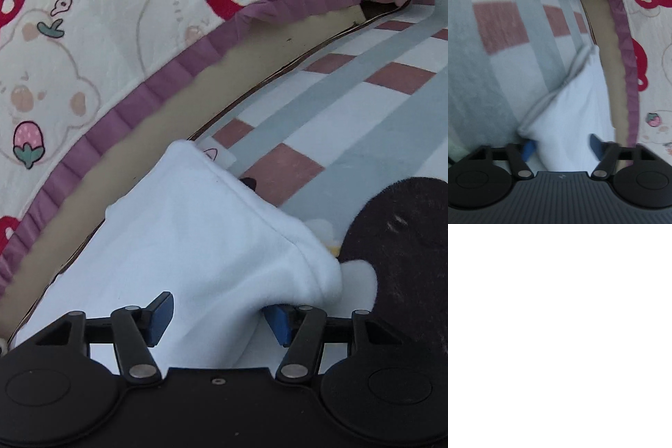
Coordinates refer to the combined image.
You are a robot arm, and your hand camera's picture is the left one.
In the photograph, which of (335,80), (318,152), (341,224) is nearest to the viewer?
(341,224)

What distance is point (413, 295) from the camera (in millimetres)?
108

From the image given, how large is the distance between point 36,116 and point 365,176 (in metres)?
0.413

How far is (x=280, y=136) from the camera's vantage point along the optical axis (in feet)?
0.845

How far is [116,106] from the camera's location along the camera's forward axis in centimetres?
32.3

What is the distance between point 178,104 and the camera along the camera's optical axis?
356 mm

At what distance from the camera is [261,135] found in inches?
11.04

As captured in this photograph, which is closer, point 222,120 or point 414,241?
point 414,241

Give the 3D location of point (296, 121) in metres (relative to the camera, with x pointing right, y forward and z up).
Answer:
(0.080, 0.259, 0.113)

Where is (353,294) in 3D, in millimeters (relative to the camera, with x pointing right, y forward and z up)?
(74, 129, -39)

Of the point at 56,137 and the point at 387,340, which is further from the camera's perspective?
the point at 56,137

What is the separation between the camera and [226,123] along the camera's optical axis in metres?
0.351

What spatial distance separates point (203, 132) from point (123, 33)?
0.657 feet

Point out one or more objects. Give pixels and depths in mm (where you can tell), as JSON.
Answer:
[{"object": "white garment", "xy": [207, 235]}, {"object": "small white label", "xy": [218, 155]}, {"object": "quilt", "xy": [32, 86], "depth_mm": 253}, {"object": "tan strip", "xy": [139, 137], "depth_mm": 364}]

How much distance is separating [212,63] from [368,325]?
1.253ft

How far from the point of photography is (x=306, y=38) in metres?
0.349

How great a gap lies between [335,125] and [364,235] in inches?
4.99

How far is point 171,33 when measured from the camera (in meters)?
0.286
